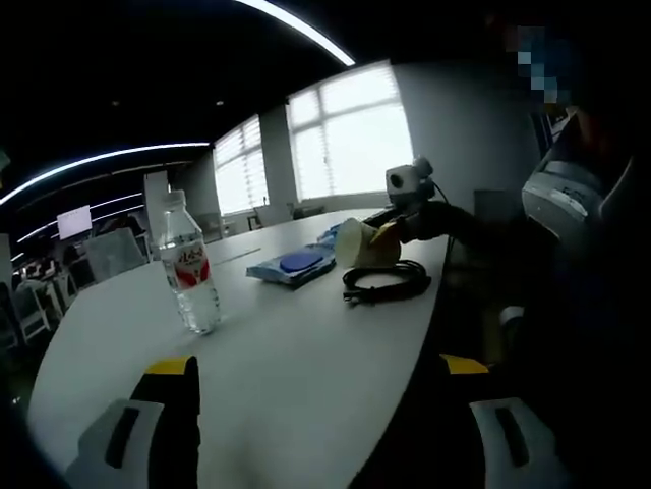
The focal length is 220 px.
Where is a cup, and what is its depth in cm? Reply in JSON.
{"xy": [353, 249], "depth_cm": 29.7}
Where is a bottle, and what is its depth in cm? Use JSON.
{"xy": [181, 247], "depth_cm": 20.0}
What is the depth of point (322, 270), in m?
0.40
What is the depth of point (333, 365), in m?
0.17
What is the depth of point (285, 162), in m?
3.08
